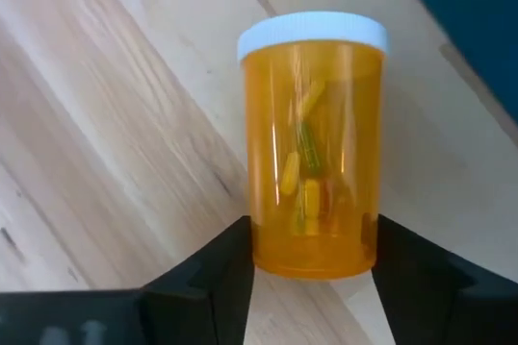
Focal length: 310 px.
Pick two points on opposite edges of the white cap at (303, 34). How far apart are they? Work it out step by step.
Real size ≈ 4.1 cm
Edge pixels: (239, 39), (384, 28)
Apparent size = sqrt((384 - 239)^2 + (39 - 28)^2) = 145 px
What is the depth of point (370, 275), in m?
0.120
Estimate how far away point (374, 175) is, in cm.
9.3
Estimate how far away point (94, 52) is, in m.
0.128
